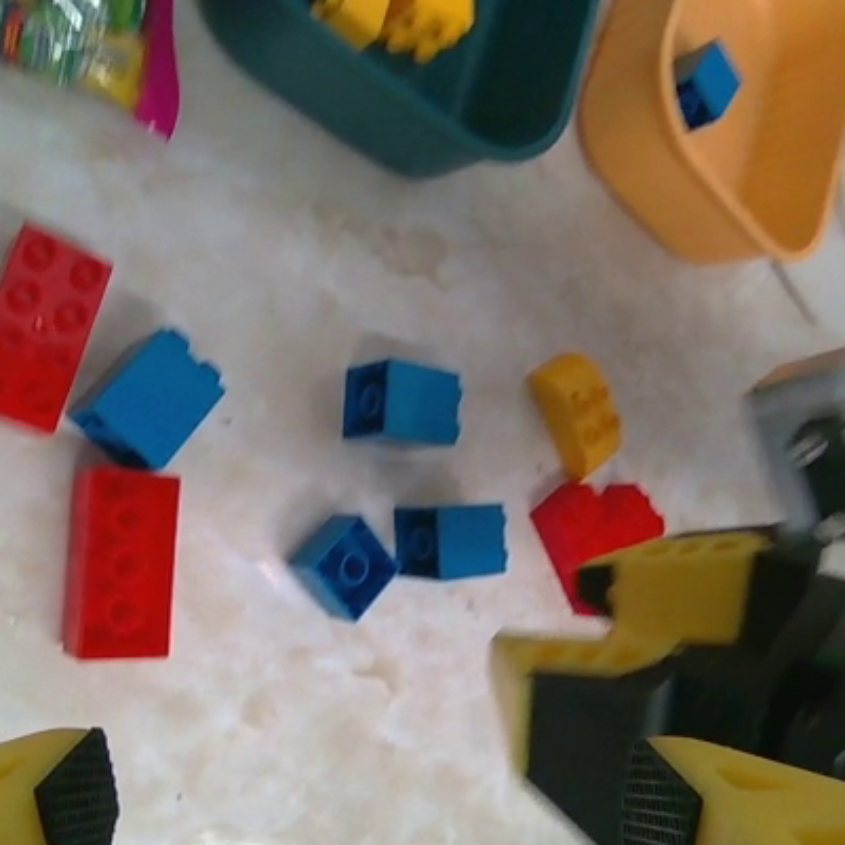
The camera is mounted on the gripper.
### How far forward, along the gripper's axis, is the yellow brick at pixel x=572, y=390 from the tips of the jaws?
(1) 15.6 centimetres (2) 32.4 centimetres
2

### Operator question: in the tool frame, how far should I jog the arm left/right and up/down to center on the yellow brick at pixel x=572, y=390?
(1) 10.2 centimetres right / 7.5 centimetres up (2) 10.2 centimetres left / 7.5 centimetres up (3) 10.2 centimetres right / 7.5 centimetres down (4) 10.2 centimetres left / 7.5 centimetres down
3

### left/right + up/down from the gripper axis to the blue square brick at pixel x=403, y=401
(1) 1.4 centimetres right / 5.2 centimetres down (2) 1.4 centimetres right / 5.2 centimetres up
1

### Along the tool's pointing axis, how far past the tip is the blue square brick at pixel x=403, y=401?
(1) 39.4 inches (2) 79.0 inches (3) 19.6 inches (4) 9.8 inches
4

